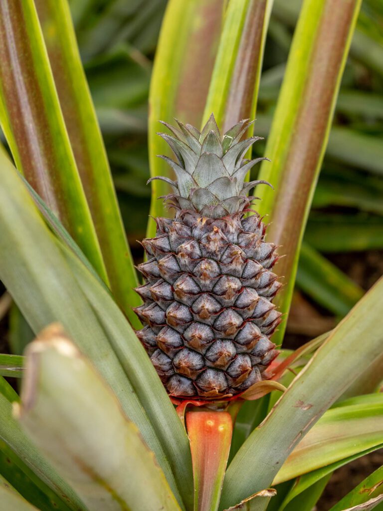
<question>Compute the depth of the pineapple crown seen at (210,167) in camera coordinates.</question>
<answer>The camera is 51 cm from the pineapple crown seen at (210,167).</answer>
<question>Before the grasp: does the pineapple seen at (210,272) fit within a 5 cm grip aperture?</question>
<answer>No</answer>
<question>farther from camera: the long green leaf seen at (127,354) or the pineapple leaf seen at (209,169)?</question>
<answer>I'd go with the pineapple leaf.</answer>
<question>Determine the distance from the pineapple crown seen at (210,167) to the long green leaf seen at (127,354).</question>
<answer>~14 cm</answer>
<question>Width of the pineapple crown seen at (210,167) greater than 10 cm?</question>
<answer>No</answer>
